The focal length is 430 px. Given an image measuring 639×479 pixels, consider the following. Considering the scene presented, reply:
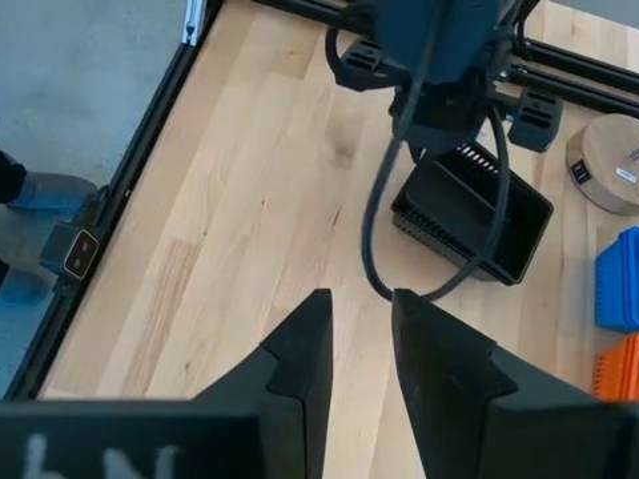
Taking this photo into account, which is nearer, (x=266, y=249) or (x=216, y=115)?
(x=266, y=249)

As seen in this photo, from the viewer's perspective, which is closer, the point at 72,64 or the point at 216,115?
the point at 216,115

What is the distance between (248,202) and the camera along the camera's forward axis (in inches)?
20.24

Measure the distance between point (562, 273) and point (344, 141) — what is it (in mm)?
319

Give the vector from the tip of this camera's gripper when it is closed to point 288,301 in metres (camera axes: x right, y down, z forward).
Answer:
(-0.044, 0.050, 0.372)

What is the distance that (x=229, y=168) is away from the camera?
52.7cm

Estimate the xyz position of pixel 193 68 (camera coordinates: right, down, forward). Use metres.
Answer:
(-0.166, -0.226, 0.569)

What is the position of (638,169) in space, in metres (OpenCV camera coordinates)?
(0.418, -0.092, 0.569)

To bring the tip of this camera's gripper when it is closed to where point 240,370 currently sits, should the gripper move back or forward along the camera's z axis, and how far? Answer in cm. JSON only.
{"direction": "back", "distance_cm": 4.3}

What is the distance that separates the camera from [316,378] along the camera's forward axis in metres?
0.073

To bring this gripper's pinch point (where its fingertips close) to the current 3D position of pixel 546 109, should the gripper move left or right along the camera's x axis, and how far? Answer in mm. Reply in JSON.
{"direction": "right", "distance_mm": 165}

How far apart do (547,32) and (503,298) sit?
442 mm

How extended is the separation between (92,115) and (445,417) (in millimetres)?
1649

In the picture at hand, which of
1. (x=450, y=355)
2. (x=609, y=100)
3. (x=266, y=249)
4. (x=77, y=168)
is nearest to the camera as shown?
(x=450, y=355)

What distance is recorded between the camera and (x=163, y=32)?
159.5cm

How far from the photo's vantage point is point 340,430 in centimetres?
44.4

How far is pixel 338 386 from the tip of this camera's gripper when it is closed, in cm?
37.4

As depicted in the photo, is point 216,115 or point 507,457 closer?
point 507,457

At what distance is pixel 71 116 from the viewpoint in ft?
4.714

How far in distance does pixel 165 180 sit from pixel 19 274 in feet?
3.297

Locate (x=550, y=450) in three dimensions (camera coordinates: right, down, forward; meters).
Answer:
(0.025, 0.023, 0.047)

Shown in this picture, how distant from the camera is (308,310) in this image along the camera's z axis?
91mm

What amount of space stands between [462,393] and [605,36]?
2.720 ft

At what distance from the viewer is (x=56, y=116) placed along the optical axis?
143.0 cm

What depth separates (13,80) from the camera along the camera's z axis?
57.25 inches

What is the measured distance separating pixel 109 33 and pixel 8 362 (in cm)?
116.4

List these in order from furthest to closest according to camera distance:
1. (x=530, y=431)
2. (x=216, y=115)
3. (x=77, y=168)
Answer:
(x=77, y=168), (x=216, y=115), (x=530, y=431)
